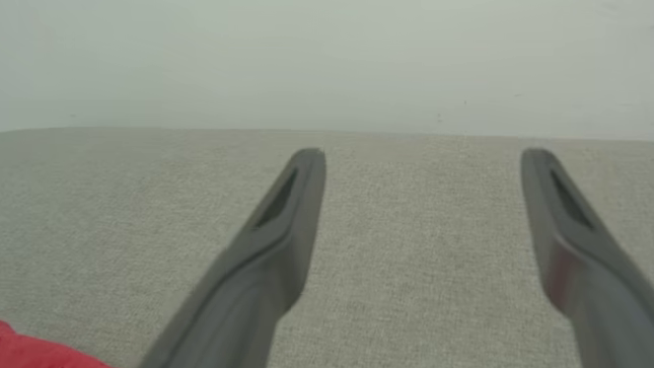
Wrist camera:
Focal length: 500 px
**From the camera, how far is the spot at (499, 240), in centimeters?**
35.2 centimeters

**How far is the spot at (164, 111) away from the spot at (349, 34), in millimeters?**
357 millimeters

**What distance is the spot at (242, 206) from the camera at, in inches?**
17.9 inches

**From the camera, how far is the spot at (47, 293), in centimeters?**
40.4 centimeters

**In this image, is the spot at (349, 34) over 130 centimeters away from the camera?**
no

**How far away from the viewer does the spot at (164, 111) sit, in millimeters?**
858 millimeters

